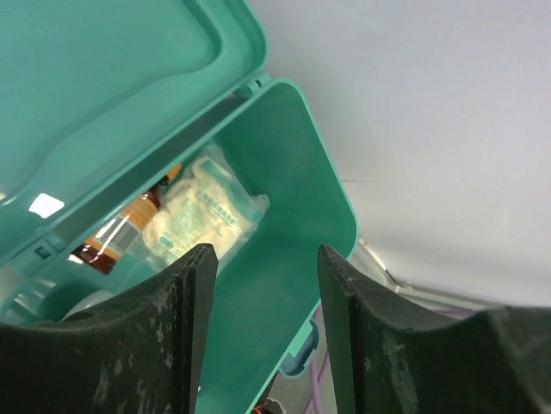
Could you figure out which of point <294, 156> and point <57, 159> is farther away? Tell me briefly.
Out of point <294, 156> and point <57, 159>, the one further from the camera is point <294, 156>.

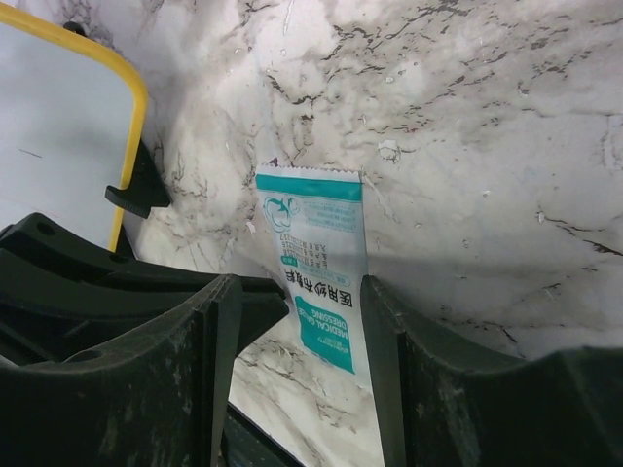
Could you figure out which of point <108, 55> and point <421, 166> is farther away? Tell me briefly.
Out of point <108, 55> and point <421, 166>, the one further from the camera is point <108, 55>.

